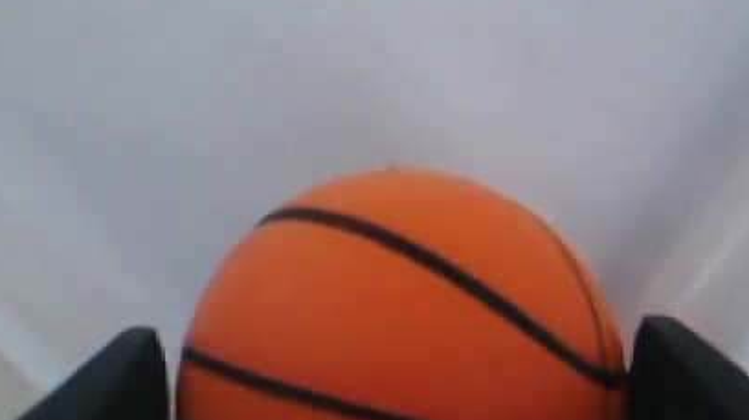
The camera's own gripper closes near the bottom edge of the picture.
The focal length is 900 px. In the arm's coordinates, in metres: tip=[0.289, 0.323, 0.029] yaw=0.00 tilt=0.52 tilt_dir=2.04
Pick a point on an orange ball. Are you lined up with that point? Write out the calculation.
Orange ball: pixel (395, 294)
Where the gripper would land: (409, 401)
Gap right in the image: about 0.002 m
Gap up in the image: about 0.015 m
Image right, in the arm's axes = (cos(yaw), sin(yaw)) = (cos(0.00), sin(0.00)) = (1.000, 0.000)
Image up, in the arm's axes = (-sin(yaw), cos(yaw)) = (0.000, 1.000)
Move = gap right * image right + gap up * image up = 0.002 * (1.000, 0.000) + 0.015 * (0.000, 1.000) = (0.002, 0.015) m
Target = tip + move = (0.289, 0.323) + (0.002, 0.015) = (0.291, 0.338) m
Distance to move = sqrt(0.002^2 + 0.015^2) = 0.015 m
Lined up (within 0.02 m)? 0.015 < 0.02, so yes
